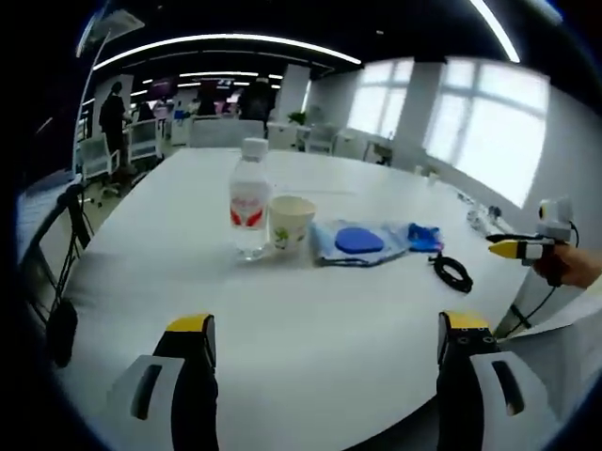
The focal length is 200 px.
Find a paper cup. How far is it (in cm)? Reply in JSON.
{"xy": [289, 220], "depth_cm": 28.3}
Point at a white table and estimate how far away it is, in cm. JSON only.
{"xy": [310, 300], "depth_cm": 25.9}
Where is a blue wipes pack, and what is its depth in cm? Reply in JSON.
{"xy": [423, 238], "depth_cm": 45.5}
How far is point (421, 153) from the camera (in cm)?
155.0
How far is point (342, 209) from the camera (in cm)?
53.2
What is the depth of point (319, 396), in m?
0.15
